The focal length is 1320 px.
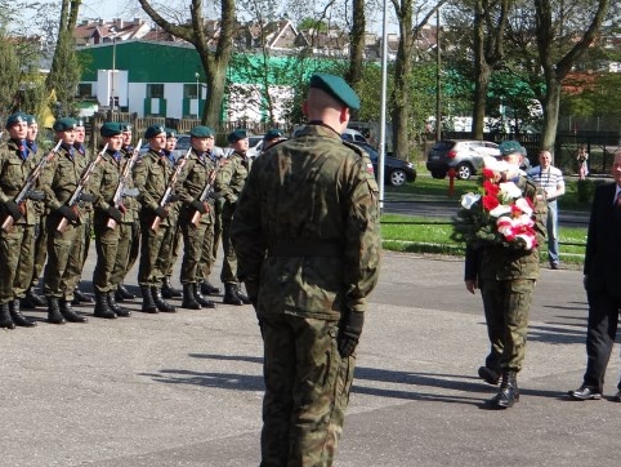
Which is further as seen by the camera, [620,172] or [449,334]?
[449,334]

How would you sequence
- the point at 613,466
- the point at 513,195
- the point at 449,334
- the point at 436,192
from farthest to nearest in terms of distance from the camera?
the point at 436,192, the point at 449,334, the point at 513,195, the point at 613,466

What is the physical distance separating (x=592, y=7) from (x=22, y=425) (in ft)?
151

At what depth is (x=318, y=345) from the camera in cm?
630

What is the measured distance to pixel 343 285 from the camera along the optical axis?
20.9 ft

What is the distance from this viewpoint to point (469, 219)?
1036 centimetres

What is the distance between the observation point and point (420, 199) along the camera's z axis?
4236cm

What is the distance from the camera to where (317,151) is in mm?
6268

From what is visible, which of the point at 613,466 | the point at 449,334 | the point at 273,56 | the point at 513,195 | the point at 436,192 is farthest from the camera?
the point at 273,56

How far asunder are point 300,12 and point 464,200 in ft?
113

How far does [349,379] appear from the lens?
647 centimetres

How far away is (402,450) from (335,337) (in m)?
2.21

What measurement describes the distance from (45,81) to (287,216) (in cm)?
3266

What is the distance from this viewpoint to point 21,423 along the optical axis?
884cm

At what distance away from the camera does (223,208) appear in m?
16.3

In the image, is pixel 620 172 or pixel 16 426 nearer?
pixel 16 426

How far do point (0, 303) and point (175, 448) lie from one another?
5524 mm

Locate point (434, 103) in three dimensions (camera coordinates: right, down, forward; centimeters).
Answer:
(661, -689, 6977)

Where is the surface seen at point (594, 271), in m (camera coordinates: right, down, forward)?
(2.27, 0.31, 10.48)

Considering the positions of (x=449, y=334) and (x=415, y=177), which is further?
(x=415, y=177)

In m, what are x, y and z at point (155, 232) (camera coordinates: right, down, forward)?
(-1.72, -0.01, 14.72)

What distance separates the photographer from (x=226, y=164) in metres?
15.6

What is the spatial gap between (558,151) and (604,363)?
4688cm
